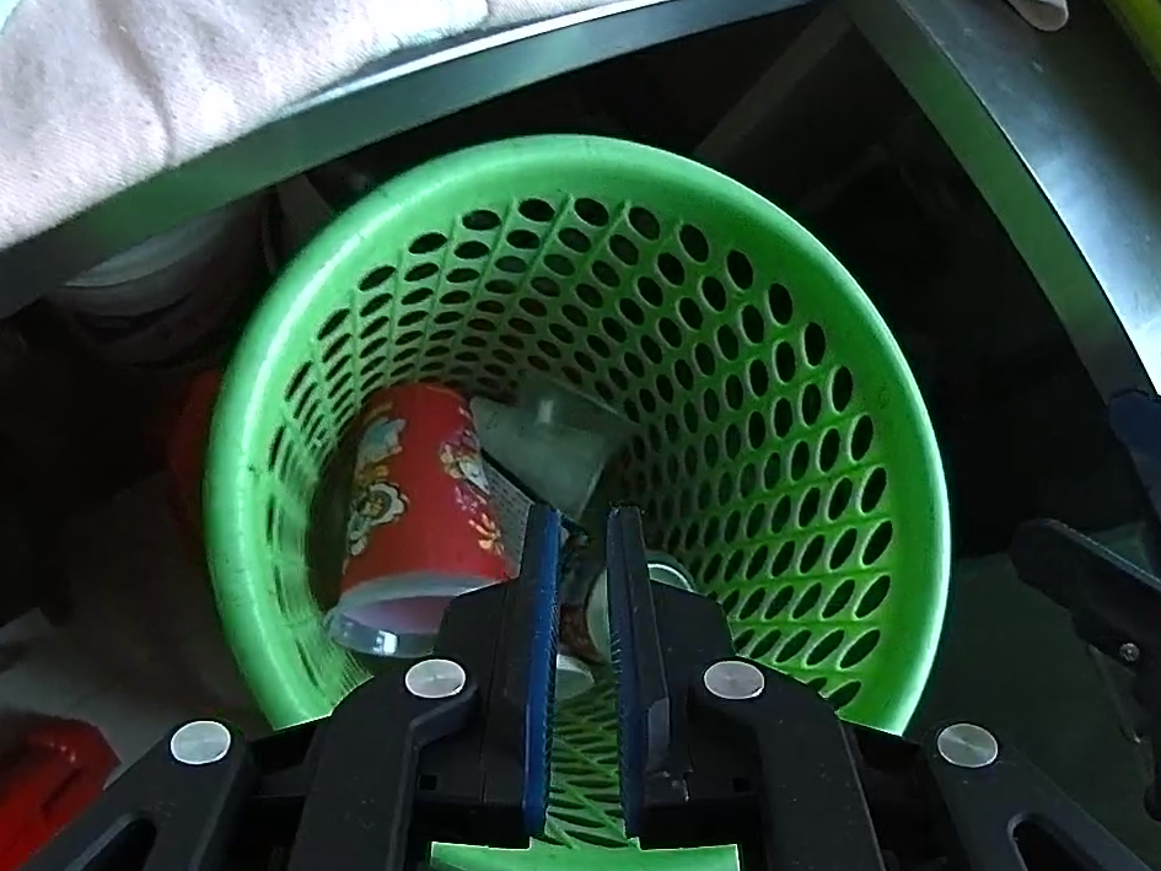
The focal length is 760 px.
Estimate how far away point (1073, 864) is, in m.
0.046
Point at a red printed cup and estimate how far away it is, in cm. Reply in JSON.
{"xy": [424, 541], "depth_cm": 29.4}
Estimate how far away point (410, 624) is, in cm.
30.5
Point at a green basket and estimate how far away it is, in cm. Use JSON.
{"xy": [778, 463], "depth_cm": 36.0}
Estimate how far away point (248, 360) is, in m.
0.204
